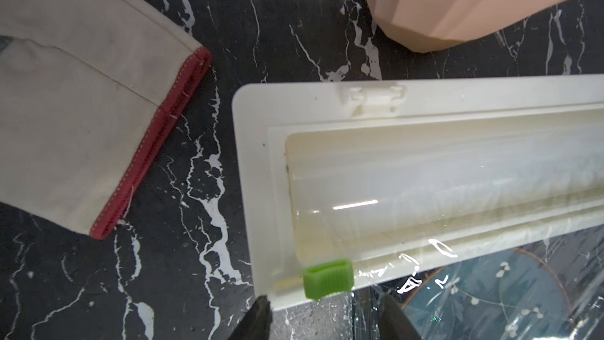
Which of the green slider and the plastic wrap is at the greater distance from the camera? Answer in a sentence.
The plastic wrap is the farther one.
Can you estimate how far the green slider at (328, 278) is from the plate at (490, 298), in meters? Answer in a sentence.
The distance is about 0.219 m.
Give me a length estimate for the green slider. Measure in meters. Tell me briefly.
Around 0.022 m long.
